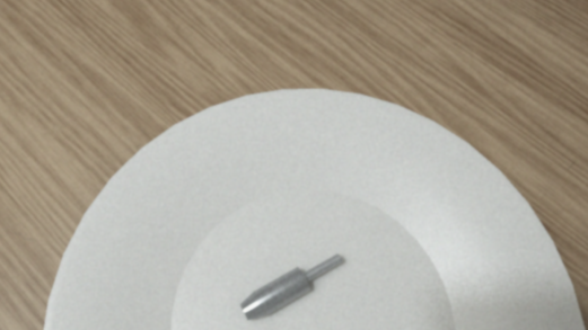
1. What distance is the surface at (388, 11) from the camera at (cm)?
About 27.8cm
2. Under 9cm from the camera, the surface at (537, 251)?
No
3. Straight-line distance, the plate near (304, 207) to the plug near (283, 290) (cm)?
About 4.1cm
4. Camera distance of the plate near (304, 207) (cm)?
About 22.3cm
